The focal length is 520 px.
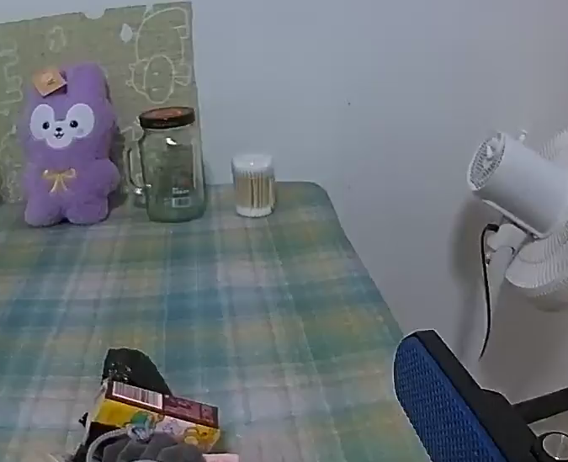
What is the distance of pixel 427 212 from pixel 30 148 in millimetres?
641

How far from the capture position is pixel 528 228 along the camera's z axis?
713 millimetres

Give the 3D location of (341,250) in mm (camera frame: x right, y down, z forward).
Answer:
(67, 23, 606)

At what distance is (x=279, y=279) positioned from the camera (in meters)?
0.55

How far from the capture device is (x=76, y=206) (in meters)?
0.65

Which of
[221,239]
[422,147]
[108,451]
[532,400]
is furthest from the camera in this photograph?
[532,400]

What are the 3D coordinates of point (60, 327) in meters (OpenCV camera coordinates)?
(-0.211, 0.097, 0.459)

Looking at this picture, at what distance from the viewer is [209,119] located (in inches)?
29.37

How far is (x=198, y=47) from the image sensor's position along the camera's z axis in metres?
0.70

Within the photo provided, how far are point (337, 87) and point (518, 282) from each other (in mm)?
404

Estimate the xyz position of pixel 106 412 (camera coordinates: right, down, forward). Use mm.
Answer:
(-99, 108, 278)

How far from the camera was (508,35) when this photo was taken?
30.34 inches

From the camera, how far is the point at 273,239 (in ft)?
2.06

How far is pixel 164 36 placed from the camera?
2.247 ft

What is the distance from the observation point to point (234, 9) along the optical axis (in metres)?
0.69

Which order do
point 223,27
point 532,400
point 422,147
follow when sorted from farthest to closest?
point 532,400 > point 422,147 > point 223,27

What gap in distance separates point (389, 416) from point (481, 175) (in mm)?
440

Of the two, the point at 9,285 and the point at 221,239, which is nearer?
the point at 9,285

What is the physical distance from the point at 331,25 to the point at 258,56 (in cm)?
12.0

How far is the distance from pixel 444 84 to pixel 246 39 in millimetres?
326

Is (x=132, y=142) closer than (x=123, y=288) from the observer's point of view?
No

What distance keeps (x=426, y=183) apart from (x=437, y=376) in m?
0.79

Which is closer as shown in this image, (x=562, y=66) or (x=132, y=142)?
(x=132, y=142)
